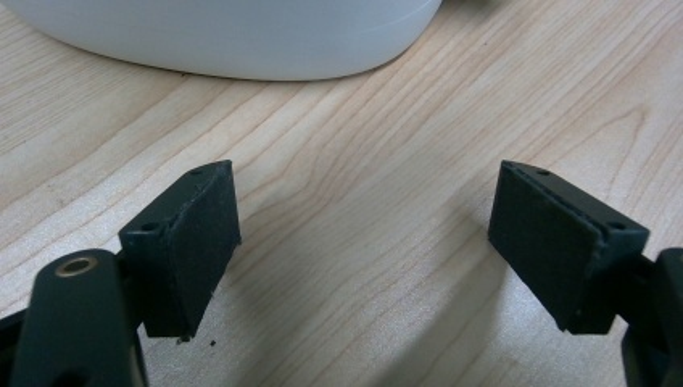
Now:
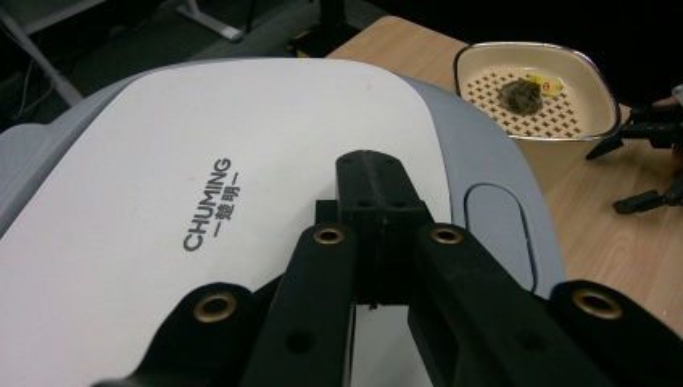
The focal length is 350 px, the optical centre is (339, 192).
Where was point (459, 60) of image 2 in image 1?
out of view
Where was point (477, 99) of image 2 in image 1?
out of view
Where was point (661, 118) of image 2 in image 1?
out of view
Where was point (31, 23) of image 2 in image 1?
out of view
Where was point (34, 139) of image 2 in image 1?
out of view
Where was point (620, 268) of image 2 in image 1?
out of view
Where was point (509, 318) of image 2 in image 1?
on the gripper
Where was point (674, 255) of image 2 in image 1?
out of view
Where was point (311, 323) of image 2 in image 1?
on the gripper
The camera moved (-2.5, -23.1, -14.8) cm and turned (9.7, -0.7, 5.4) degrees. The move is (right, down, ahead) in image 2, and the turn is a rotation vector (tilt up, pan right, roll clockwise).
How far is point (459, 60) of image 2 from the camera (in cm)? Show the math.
Same point in image 1: out of view, so can't triangulate
Estimated depth ≈ 35.9 cm
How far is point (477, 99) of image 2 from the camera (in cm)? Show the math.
Same point in image 1: out of view, so can't triangulate
Estimated depth ≈ 36.0 cm
